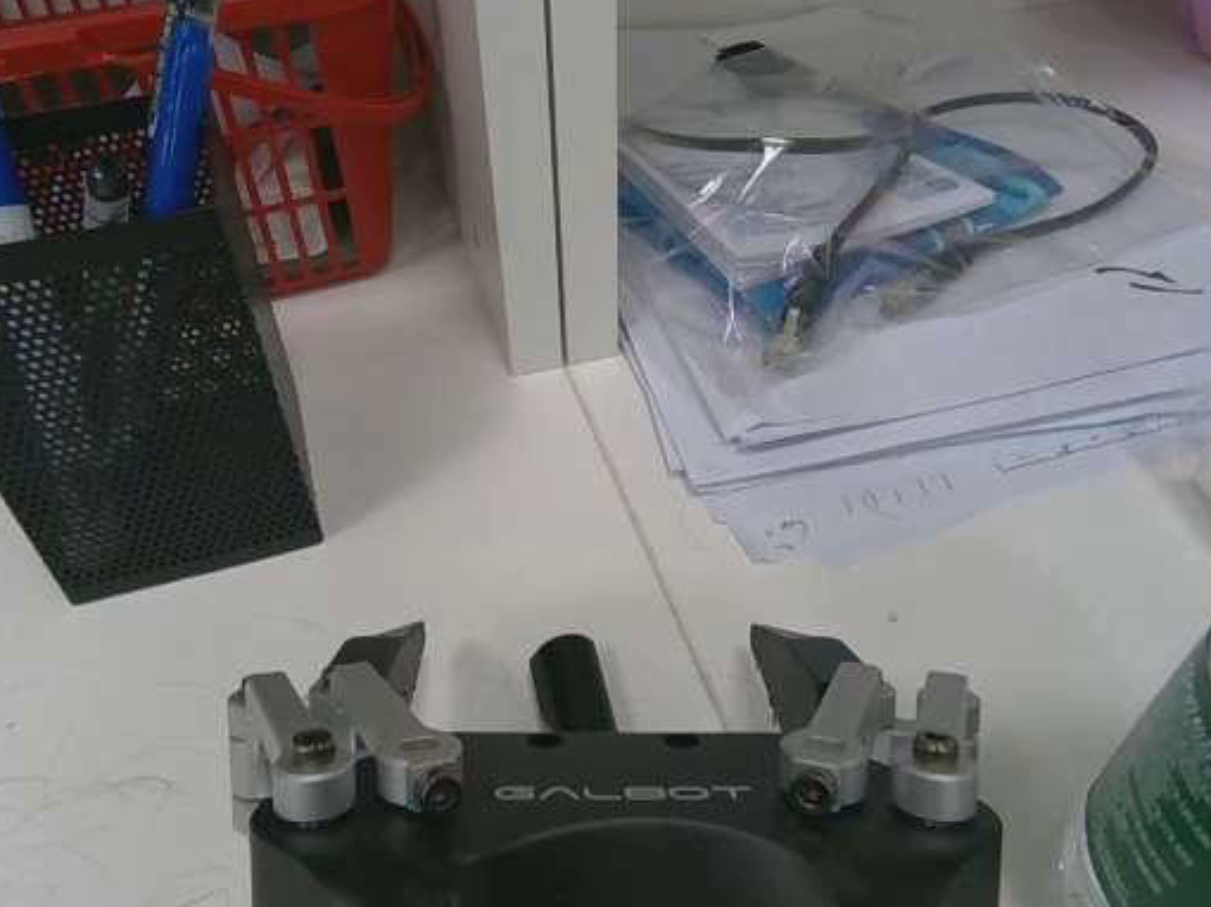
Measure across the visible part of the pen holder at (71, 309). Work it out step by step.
Physical size ~ 12.7 cm
Endpoints: (19, 119), (148, 583)
Size in pixels = sqrt((148 - 19)**2 + (583 - 119)**2) = 482 px
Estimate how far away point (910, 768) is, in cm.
12.5
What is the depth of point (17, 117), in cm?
23.7
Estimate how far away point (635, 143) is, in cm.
34.0
